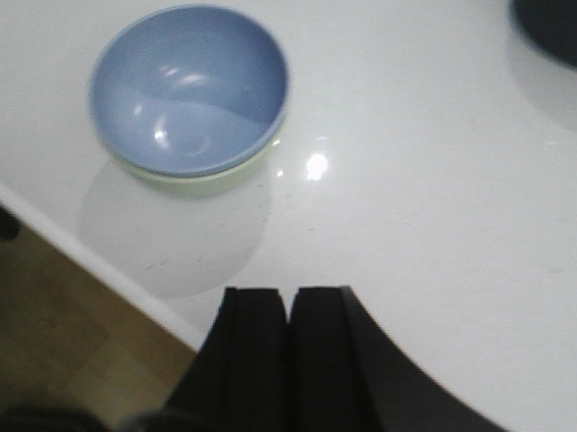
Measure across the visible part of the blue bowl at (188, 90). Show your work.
Actual span ≈ 13.1 cm
Edges: (92, 78), (284, 104)
Span in the image = sqrt((284 - 92)^2 + (104 - 78)^2) = 194 px
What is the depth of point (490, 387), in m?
0.318
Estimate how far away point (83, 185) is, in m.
0.381
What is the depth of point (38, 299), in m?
1.114
